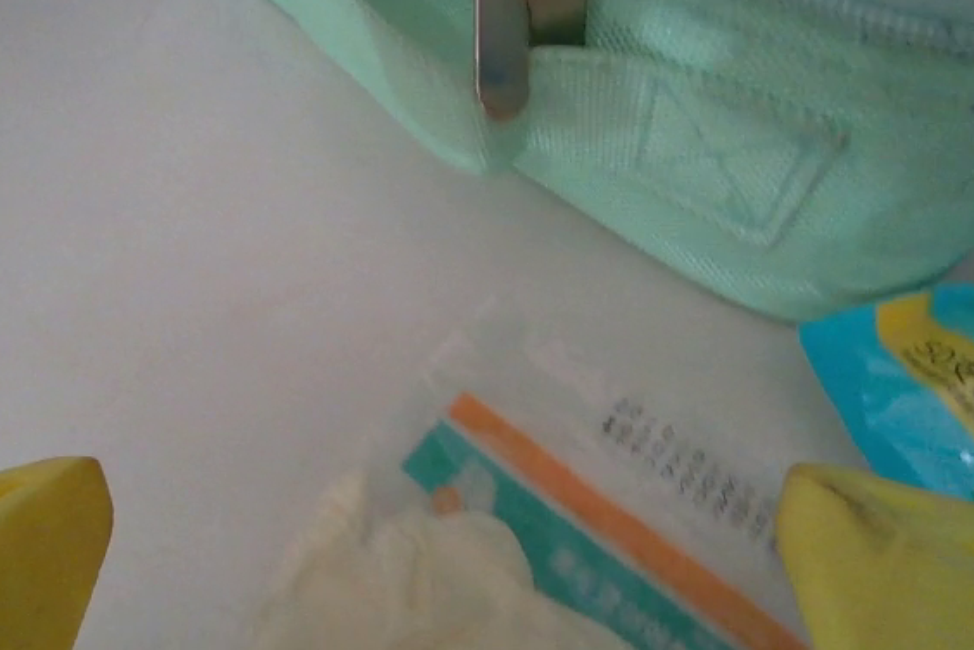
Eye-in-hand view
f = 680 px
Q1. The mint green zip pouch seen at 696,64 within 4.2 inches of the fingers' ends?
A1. yep

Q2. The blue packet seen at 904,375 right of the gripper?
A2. yep

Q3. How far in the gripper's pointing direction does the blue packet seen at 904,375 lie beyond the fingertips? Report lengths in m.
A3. 0.034

